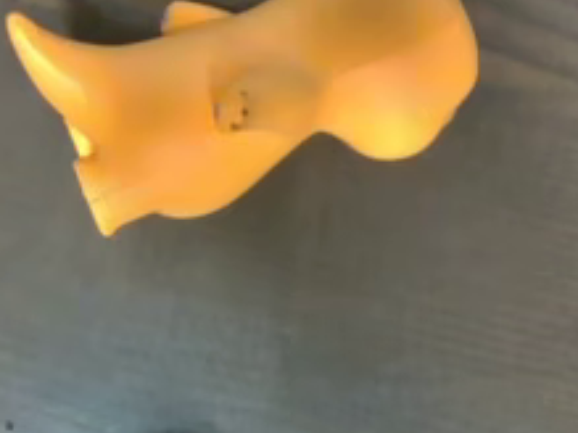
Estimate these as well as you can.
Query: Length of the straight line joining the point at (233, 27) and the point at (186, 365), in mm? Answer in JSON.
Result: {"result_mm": 120}
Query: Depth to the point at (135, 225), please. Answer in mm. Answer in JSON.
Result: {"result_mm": 313}
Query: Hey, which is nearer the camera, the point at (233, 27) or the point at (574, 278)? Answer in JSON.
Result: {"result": "point at (233, 27)"}
